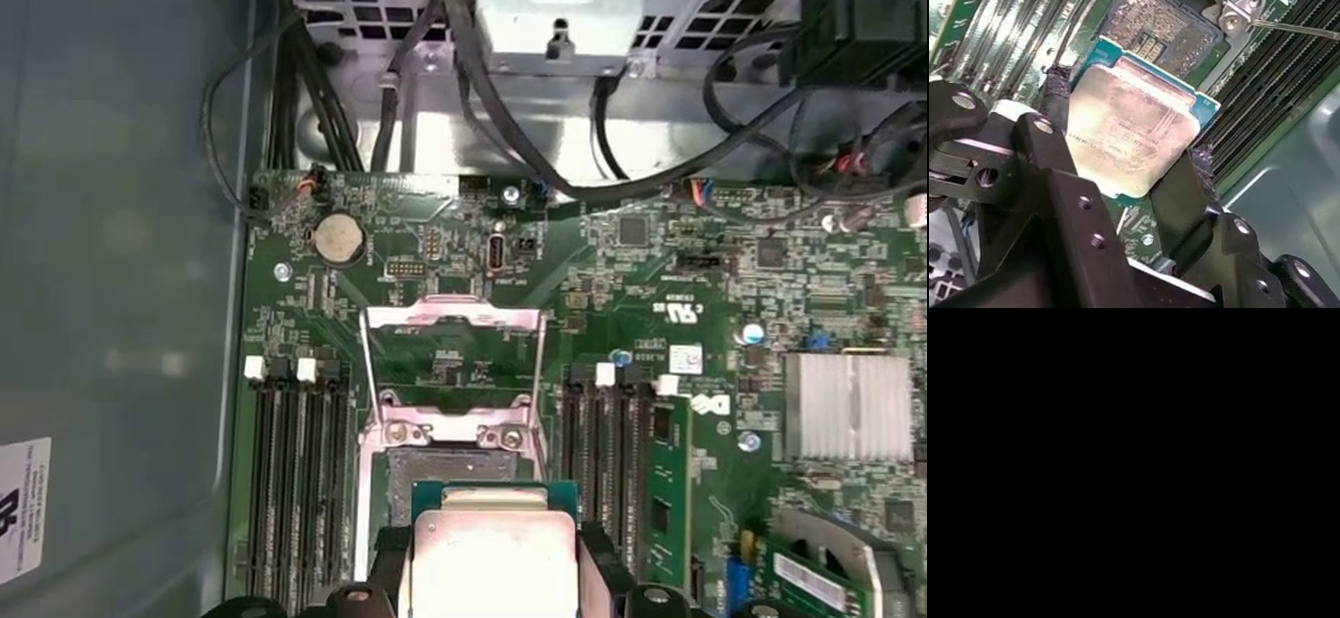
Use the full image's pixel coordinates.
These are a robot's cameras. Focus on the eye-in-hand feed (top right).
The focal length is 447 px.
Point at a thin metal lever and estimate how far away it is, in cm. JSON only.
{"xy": [1321, 31], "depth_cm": 20.0}
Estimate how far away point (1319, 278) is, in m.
0.113
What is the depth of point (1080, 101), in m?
0.137
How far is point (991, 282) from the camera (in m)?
0.070
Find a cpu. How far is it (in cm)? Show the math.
Position in the image: (1137, 123)
Endpoints: (1070, 93), (1177, 157)
Size in pixels = √((1177 − 1070)² + (157 − 93)²) = 125 px
True size ≈ 4.2 cm
Depth = focal length × true size ÷ size in pixels = 447 × 4.2 ÷ 125 = 15.0 cm
